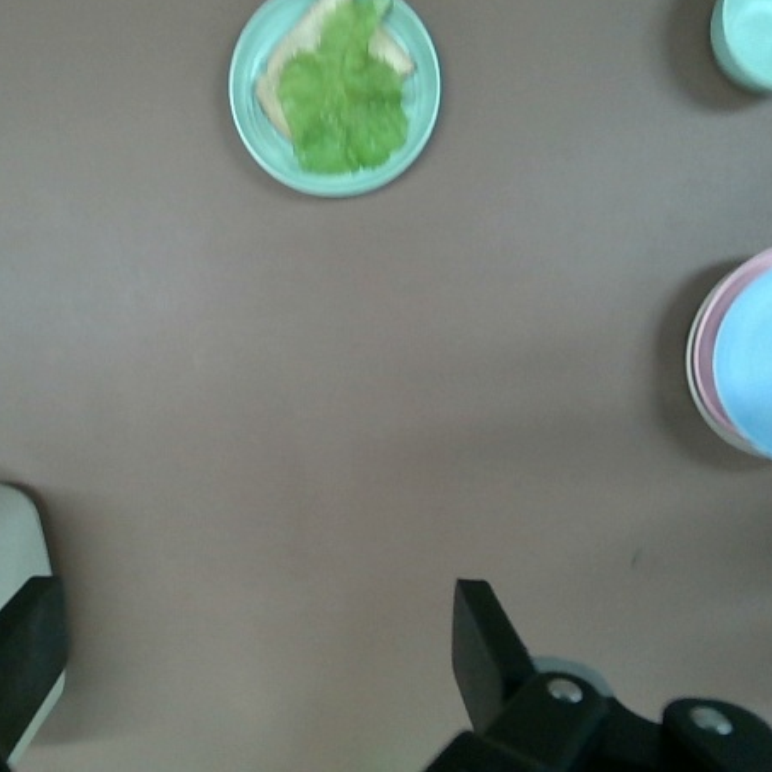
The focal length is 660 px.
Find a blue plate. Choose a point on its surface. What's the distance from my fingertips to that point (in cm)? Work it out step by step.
Where the fingertips would meet: pixel (258, 620), depth ≈ 16.4 cm
Blue plate: pixel (282, 12), depth ≈ 61.6 cm
Forward = object depth - fingertip depth = 61.6 - 16.4 = 45.2 cm
Right of the fingertips ≈ -0.7 cm
Down from the fingertips ≈ -39.8 cm
Total distance = √(forward² + right² + down²) = √(45.2² + (-0.7)² + (-39.8)²) = 60.2 cm
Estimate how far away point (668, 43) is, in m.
0.628
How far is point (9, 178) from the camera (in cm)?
65.2
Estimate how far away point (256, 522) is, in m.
0.686
